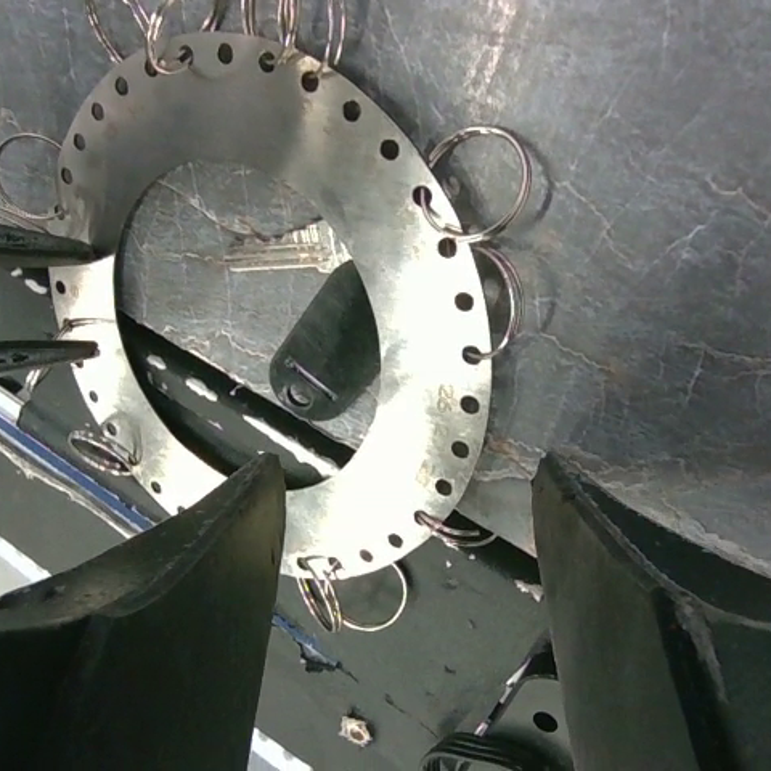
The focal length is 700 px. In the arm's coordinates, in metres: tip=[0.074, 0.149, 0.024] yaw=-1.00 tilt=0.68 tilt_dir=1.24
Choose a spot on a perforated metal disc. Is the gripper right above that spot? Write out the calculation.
Perforated metal disc: pixel (421, 322)
Where the gripper would land: (441, 435)
Error right in the image ≈ -0.004 m
Error up in the image ≈ 0.027 m
Image right, in the arm's axes = (cos(yaw), sin(yaw)) = (cos(-1.00), sin(-1.00)) = (0.540, -0.841)
Image up, in the arm's axes = (-sin(yaw), cos(yaw)) = (0.841, 0.540)
Move = error right × image right + error up × image up = -0.004 × (0.540, -0.841) + 0.027 × (0.841, 0.540) = (0.021, 0.018) m
Goal = tip + move = (0.074, 0.149) + (0.021, 0.018) = (0.095, 0.167) m
Distance to move = √(0.021² + 0.018²) = 0.028 m
Lined up (within 0.02 m)? 0.028 ≥ 0.02, so no
